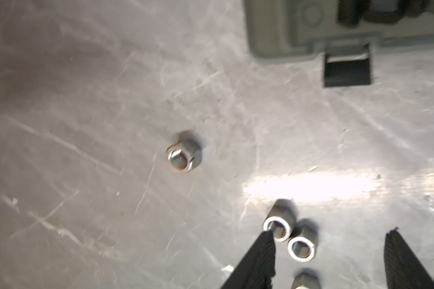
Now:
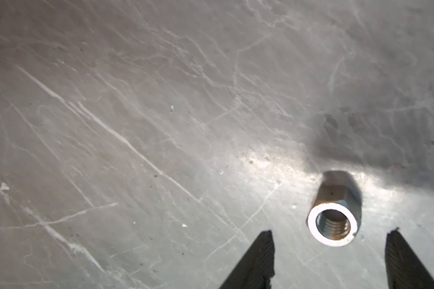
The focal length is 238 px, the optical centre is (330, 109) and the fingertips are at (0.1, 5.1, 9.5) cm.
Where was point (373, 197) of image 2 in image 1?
[205, 141]
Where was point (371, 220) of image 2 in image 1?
[208, 155]
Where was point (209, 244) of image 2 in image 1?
[134, 201]
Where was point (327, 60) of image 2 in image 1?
[156, 71]
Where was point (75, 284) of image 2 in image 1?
[67, 261]
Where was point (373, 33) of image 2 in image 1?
[171, 51]
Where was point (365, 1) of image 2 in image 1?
[162, 37]
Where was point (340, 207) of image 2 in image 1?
[177, 147]
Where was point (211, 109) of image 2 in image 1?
[112, 115]
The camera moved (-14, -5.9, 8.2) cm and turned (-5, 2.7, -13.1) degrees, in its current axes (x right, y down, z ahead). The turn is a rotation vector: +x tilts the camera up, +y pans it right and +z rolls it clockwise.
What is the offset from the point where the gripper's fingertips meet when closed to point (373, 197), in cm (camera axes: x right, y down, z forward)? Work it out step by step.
Same point in image 1: (205, 141)
Lens distortion: small
With the camera's turn undone = (205, 141) rotated by (5, -2.7, 13.1) degrees = (189, 90)
Disparity in x = 189 - 373 = -184 px
Pixels from centre = 189 - 330 = -141 px
Depth = (focal length × move right - pixels from centre × move ahead) / disparity = (238 × (-14) - (-141) × 8.2) / (-184) = (-3332 - (-1156.2)) / (-184) = -2175.8 / (-184) = 11.8 cm
Right of the camera ≈ 2.1 cm
Down from the camera ≈ 4.0 cm
Offset = (right, down, depth) - fingertips = (2.1, 4.0, 11.8) - (0.1, 5.1, 9.5) = (2.0, -1.1, 2.3) cm
Between the fingers? no
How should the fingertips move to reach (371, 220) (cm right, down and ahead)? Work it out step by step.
Same point in image 1: (208, 155)
Lens distortion: small
With the camera's turn undone = (208, 155) rotated by (5, -2.7, 13.1) degrees = (190, 104)
Disparity in x = 190 - 371 = -181 px
Pixels from centre = 190 - 330 = -140 px
Depth = (focal length × move right - pixels from centre × move ahead) / disparity = (238 × (-14) - (-140) × 8.2) / (-181) = (-3332 - (-1148)) / (-181) = -2184 / (-181) = 12.1 cm
Right of the camera ≈ 2.1 cm
Down from the camera ≈ 5.2 cm
Offset = (right, down, depth) - fingertips = (2.1, 5.2, 12.1) - (0.1, 5.1, 9.5) = (2.0, 0.1, 2.6) cm
Between the fingers? no
